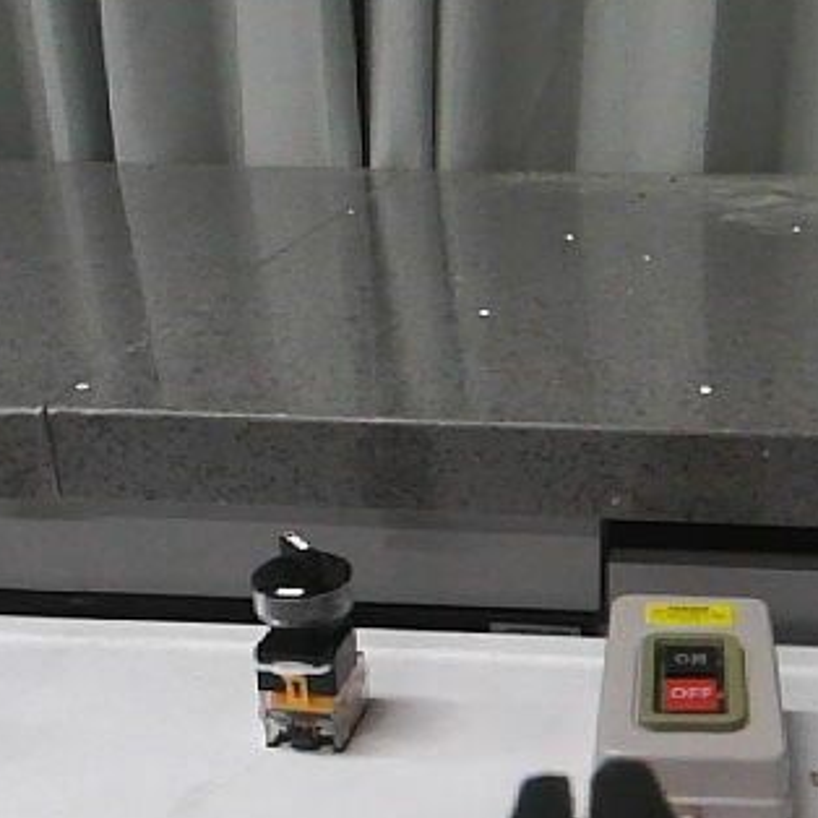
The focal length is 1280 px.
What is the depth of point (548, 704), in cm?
48.9
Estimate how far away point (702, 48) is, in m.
1.031
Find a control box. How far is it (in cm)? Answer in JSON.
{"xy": [691, 683], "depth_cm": 40.3}
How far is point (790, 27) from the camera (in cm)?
106.4
